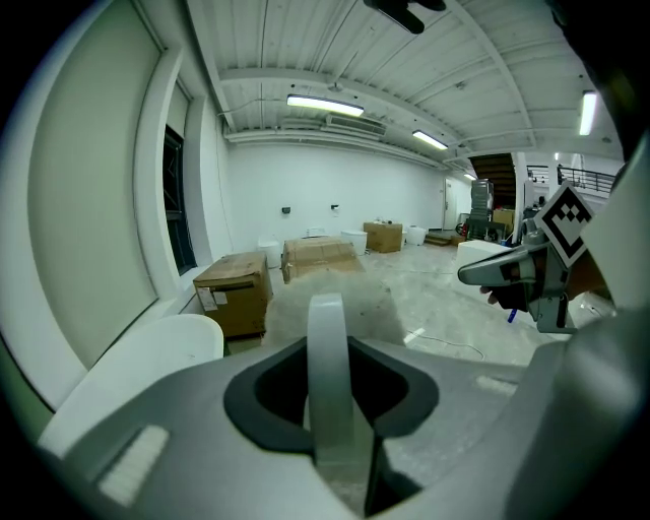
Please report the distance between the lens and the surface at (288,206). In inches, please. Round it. About 116 inches
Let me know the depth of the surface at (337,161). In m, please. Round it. About 3.01 meters
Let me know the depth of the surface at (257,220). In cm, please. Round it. About 279 centimeters
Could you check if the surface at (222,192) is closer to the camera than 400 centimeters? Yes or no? Yes
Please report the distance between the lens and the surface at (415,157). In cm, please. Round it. About 329 centimeters
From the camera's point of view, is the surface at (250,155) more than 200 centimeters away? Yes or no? Yes
